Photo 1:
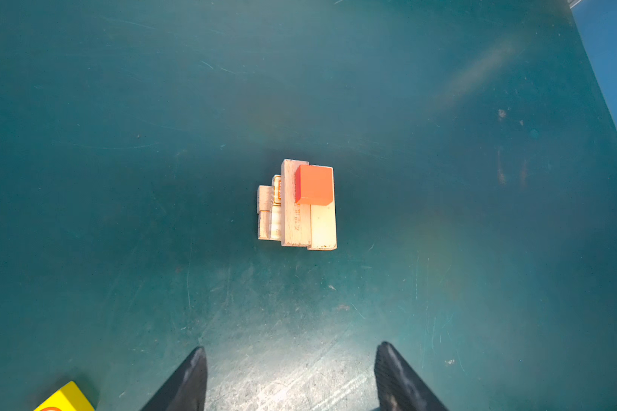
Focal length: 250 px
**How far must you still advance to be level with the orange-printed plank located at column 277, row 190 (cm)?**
16 centimetres

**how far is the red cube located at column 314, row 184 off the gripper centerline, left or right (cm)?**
2 centimetres right

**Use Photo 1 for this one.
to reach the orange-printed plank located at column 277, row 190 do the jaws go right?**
No

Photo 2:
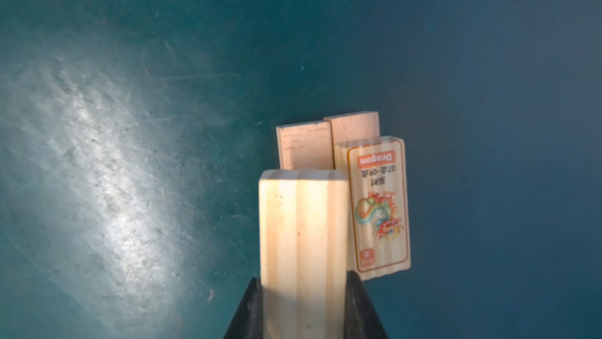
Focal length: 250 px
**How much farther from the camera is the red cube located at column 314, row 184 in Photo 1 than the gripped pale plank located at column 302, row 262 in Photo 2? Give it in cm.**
14 centimetres

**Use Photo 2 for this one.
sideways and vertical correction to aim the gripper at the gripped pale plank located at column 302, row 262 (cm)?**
0 centimetres right and 2 centimetres up

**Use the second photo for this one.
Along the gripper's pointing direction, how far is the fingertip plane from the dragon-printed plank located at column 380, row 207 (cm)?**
3 centimetres

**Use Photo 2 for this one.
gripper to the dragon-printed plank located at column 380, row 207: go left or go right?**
Right

